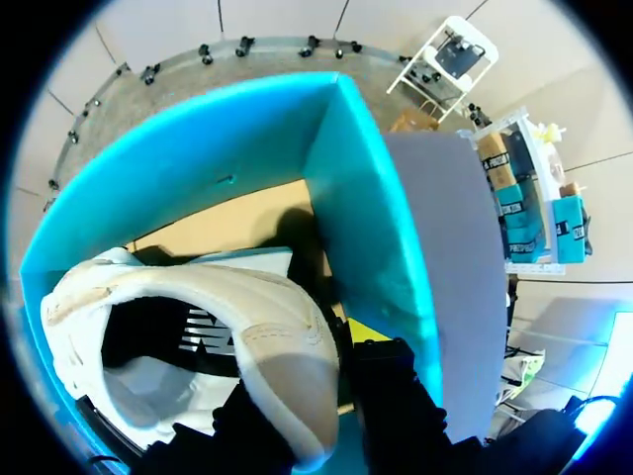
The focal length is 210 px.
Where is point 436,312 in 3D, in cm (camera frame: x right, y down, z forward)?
(14.3, 9.3, 24.5)

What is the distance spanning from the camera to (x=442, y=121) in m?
1.302

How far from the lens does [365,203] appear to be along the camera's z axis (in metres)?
0.095

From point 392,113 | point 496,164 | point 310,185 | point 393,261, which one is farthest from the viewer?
point 392,113

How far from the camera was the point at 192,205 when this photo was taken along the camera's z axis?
6.18 inches

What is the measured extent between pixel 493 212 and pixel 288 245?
1.136ft

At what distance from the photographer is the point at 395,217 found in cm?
7.8

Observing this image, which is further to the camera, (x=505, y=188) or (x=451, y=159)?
(x=505, y=188)

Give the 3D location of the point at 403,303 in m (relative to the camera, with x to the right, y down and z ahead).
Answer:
(0.034, 0.028, 0.090)

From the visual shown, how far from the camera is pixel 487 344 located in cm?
27.3

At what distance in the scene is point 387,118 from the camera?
3.753ft

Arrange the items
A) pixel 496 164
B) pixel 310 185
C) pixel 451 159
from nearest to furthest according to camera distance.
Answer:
pixel 310 185 → pixel 451 159 → pixel 496 164

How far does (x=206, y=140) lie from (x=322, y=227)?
0.411 ft

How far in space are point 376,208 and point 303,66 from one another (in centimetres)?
153.3

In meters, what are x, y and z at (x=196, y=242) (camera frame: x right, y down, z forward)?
(-0.134, -0.001, 0.178)

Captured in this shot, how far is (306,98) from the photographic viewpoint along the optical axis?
0.083m

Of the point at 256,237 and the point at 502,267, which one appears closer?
the point at 256,237

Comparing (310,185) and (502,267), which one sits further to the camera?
(502,267)

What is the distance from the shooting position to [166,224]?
16.6 centimetres

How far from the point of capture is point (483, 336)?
26.9 cm

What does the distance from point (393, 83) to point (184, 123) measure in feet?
5.189

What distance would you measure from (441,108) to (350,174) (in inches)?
62.90
